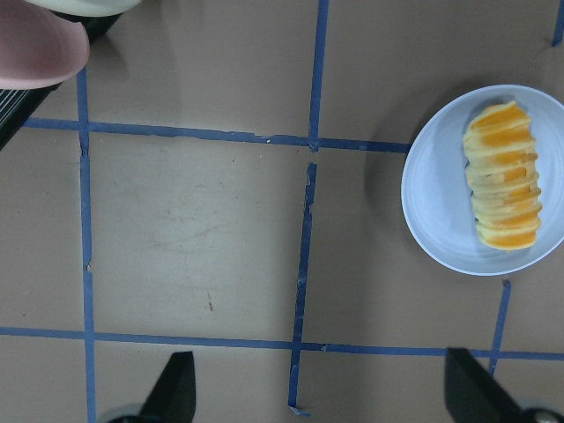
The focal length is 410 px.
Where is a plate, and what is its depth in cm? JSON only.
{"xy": [435, 189], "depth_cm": 44.5}
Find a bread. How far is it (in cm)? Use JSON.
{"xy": [502, 176], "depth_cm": 40.2}
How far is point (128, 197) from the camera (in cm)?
44.1
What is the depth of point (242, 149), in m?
0.43
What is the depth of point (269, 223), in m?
0.45
